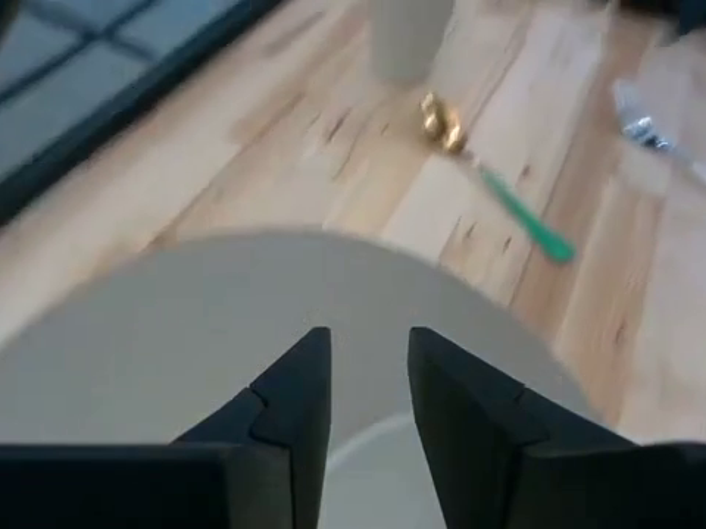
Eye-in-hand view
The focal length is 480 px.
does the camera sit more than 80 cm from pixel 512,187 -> nope
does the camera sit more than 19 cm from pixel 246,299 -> yep
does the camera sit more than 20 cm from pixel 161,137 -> yep
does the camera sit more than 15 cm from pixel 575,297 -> yep
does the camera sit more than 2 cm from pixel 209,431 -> yep
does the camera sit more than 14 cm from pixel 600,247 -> yep
